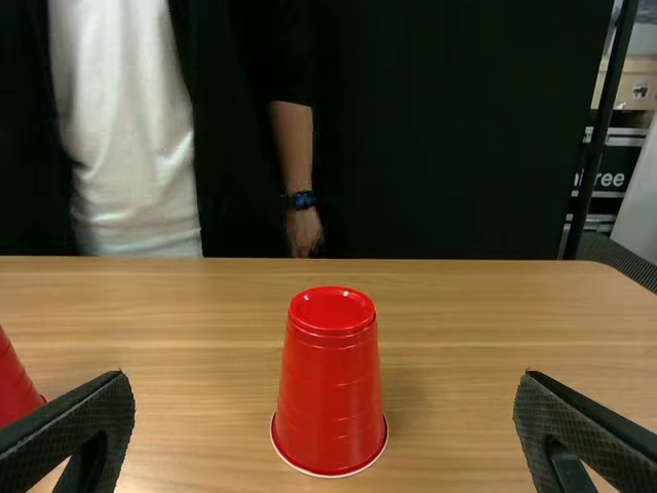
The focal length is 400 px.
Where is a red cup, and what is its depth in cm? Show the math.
Pixel: (330, 426)
Edges: (280, 382), (379, 382)
Size in pixels = 379 - 280 = 99 px
Real size ≈ 7.1 cm
Distance from the camera = focal length × real size / size in pixels = 400 × 7.1 / 99 = 28.7 cm
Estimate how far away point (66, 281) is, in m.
0.561
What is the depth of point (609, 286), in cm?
56.5
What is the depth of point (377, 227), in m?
0.848
